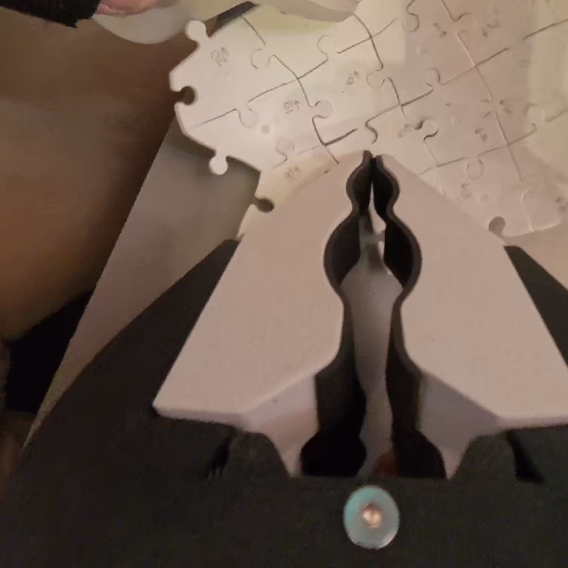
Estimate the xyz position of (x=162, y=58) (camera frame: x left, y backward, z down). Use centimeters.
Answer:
(5.3, -20.2, -10.2)

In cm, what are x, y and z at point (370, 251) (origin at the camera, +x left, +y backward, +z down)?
(-3.0, -15.1, -1.2)

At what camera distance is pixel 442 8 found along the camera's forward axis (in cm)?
11.4

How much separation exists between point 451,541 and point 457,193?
112 mm

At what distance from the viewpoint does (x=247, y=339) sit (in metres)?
0.08

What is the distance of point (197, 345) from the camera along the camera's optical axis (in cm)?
8.0

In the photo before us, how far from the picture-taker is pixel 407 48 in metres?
0.13

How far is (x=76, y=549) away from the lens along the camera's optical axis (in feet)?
0.19

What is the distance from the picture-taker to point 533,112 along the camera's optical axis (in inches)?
4.44

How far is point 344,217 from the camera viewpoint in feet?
0.33

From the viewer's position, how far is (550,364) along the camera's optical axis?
0.07 metres

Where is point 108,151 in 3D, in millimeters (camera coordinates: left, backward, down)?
(75, -213, -62)

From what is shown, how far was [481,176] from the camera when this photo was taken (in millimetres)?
133
